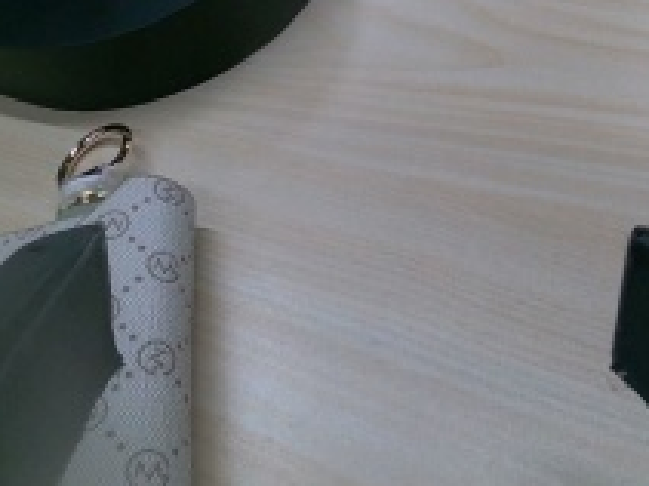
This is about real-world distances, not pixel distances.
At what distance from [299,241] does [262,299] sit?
0.064 feet

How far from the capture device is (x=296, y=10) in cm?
23.5

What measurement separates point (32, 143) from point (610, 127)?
186 millimetres

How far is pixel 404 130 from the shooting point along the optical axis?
198 mm

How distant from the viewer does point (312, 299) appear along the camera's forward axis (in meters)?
0.174

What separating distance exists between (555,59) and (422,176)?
0.057 m

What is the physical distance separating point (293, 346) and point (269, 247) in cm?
3.1

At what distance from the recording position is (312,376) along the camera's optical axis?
163 millimetres

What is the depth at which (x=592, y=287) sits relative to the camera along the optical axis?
0.527 ft

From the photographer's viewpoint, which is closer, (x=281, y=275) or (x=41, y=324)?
(x=41, y=324)

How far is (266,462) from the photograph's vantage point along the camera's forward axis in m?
0.154

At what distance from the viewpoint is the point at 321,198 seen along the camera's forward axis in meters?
0.191

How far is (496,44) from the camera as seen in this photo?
209 mm

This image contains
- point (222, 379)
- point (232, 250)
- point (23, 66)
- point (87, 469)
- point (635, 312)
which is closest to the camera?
point (635, 312)

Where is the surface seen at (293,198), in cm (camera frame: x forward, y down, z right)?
(19.3, -1.3, -0.9)

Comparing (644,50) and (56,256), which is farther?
(644,50)

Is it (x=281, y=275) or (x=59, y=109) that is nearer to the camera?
(x=281, y=275)

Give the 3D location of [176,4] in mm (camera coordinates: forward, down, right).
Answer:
(252, -92, -57)

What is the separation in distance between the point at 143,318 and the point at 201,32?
10.5 cm

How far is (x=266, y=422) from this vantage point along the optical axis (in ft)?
0.521

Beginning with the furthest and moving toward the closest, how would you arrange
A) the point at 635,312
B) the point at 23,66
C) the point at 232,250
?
the point at 23,66 > the point at 232,250 > the point at 635,312

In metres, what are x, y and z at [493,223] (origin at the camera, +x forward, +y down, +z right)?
(0.175, -0.005, 0.044)

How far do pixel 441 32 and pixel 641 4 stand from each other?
0.061 m
